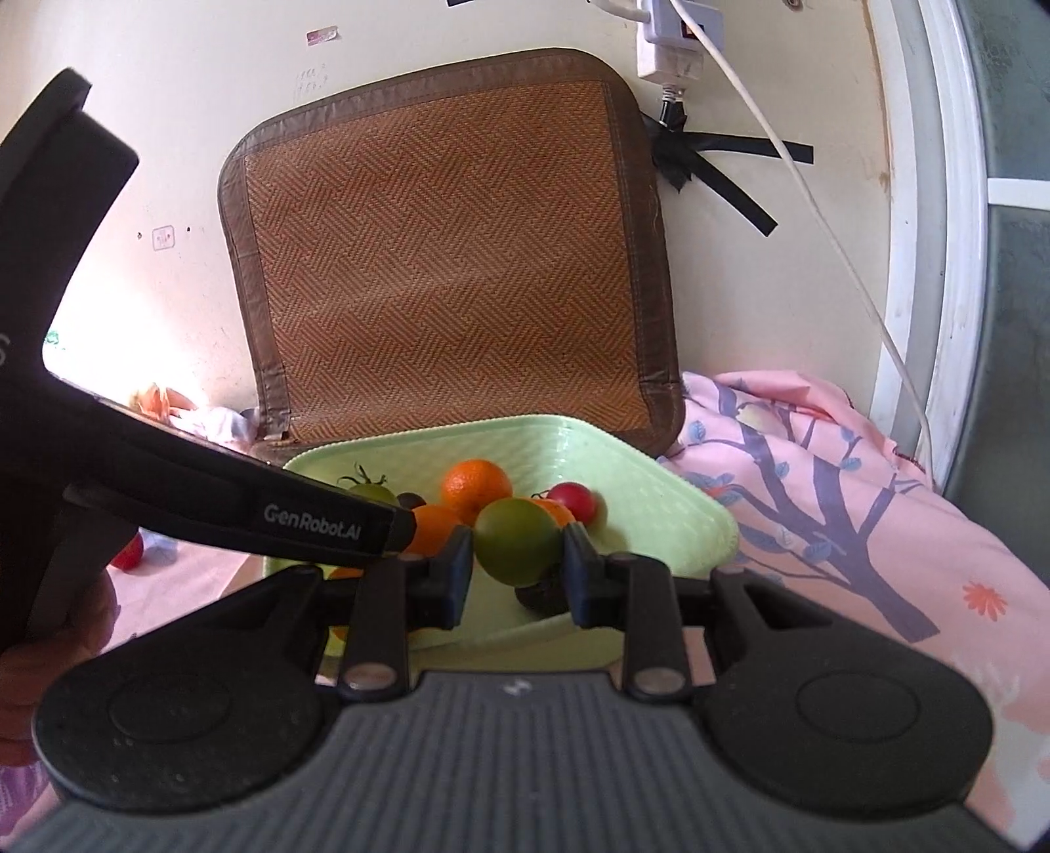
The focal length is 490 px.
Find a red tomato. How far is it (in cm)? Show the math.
Position in the image: (577, 493)
Endpoints: (557, 485), (596, 514)
Size in pixels = √((596 − 557)² + (514 − 485)²) = 49 px
Physical size ≈ 2.6 cm
Depth = focal length × physical size / size in pixels = 490 × 2.6 / 49 = 26.0 cm
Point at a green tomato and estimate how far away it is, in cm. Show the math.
Position in the image: (516, 534)
Endpoints: (517, 498), (517, 586)
Size in pixels = 586 − 498 = 88 px
Physical size ≈ 2.6 cm
Depth = focal length × physical size / size in pixels = 490 × 2.6 / 88 = 14.5 cm
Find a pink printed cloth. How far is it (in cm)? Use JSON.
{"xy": [840, 520], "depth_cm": 25.0}
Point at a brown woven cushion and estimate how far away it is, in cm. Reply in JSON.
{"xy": [446, 244], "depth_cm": 37.7}
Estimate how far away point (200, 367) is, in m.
0.442
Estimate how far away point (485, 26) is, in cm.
32.0
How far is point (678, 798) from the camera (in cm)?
3.6
